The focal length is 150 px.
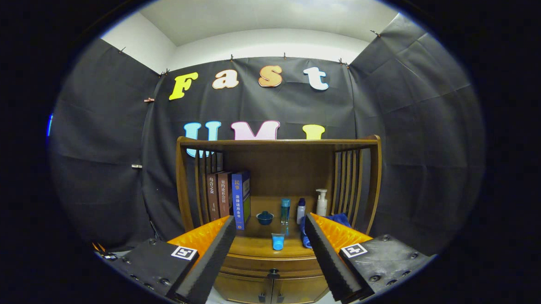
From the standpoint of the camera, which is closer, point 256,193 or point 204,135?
point 256,193

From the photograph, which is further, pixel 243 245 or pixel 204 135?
pixel 204 135

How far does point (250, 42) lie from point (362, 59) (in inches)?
51.91

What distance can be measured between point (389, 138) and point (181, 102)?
1796mm

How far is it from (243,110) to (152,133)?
37.65 inches

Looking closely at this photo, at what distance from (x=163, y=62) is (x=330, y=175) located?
2419mm

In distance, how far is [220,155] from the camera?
2.436 feet

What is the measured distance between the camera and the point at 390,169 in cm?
77.8

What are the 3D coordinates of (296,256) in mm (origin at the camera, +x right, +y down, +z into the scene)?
(88, 398, 375)

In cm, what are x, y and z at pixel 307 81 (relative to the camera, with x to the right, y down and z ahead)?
(33.7, -74.2, 122.3)

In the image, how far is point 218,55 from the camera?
52.94 inches

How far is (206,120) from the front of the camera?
1.175 meters

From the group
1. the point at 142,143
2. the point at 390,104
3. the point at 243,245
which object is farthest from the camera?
the point at 142,143

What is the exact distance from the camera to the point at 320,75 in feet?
4.055

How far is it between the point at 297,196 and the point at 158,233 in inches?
60.83

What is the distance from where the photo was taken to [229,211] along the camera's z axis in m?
0.508

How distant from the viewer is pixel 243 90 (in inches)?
47.96

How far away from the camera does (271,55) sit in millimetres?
1325

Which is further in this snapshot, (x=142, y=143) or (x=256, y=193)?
(x=142, y=143)

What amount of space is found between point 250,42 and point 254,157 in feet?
5.638

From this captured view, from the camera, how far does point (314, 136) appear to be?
1123 millimetres

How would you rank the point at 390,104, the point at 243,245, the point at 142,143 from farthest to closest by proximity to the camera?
the point at 142,143, the point at 390,104, the point at 243,245

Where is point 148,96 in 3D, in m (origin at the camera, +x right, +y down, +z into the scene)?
(-1.333, -0.702, 1.126)
